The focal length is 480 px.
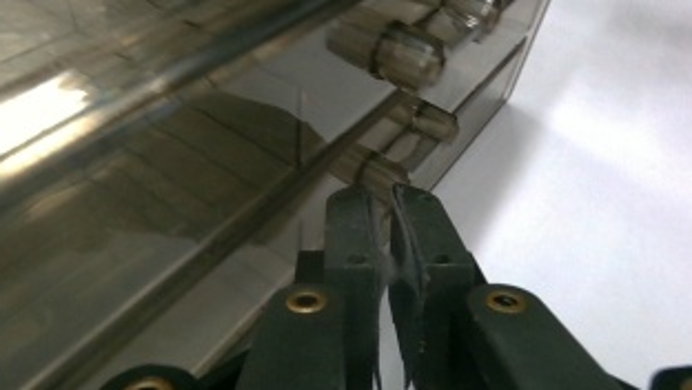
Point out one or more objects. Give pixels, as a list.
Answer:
- drawer knob (358, 165)

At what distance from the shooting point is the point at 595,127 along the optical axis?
223 mm

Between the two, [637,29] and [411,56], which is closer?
[411,56]

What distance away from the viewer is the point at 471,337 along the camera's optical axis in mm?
67

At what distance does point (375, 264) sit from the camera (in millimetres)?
79

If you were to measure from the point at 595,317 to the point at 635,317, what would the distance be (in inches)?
0.55

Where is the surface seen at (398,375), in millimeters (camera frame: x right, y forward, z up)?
(14, 132, -50)

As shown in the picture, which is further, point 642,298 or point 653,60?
point 653,60

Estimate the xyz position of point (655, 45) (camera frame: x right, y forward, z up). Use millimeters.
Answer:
(178, 280, 86)

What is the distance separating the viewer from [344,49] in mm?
83

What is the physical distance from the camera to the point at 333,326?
0.213ft

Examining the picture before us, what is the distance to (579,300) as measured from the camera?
0.528 ft

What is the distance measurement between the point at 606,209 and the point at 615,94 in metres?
0.084

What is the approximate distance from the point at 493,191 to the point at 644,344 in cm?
7.1

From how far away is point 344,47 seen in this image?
0.271 ft

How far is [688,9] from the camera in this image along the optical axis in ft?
1.040

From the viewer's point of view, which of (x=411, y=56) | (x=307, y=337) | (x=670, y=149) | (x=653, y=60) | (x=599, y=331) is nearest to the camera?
(x=307, y=337)
